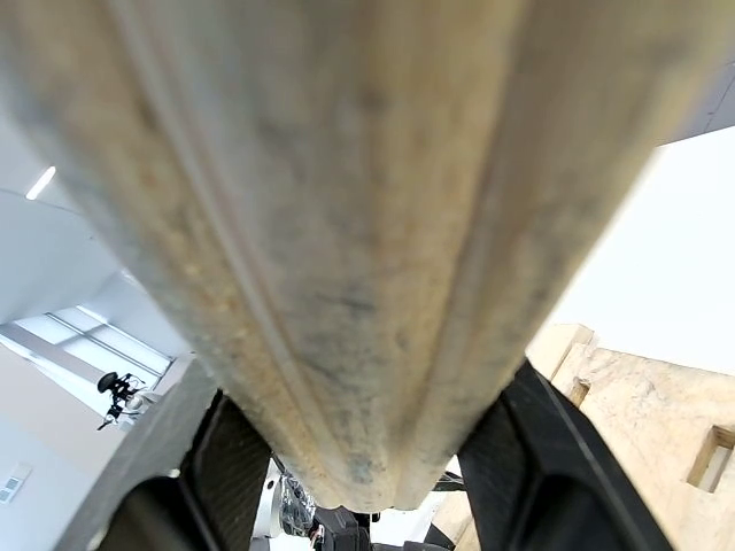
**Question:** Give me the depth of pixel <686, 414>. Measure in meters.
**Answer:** 0.215 meters or so.

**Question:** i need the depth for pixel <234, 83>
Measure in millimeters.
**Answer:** Maybe 35 millimeters.

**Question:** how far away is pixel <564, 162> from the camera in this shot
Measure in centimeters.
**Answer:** Around 3.8 centimeters.

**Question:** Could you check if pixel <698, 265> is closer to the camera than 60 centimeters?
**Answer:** yes

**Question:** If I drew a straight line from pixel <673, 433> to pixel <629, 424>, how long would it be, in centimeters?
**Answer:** They're about 2.5 centimeters apart.

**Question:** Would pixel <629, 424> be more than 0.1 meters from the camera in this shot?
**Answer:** yes

